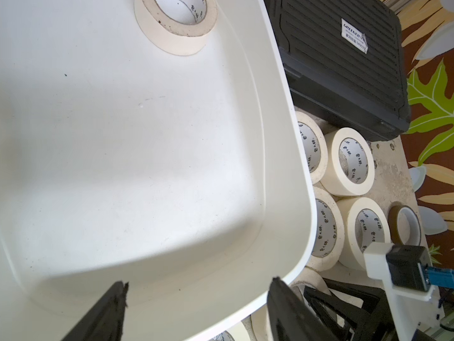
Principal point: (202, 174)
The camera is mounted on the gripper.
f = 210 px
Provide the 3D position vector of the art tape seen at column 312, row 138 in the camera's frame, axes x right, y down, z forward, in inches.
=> (7.4, -2.2, 14.2)
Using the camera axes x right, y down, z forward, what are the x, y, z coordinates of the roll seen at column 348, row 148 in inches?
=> (11.4, -1.8, 16.5)
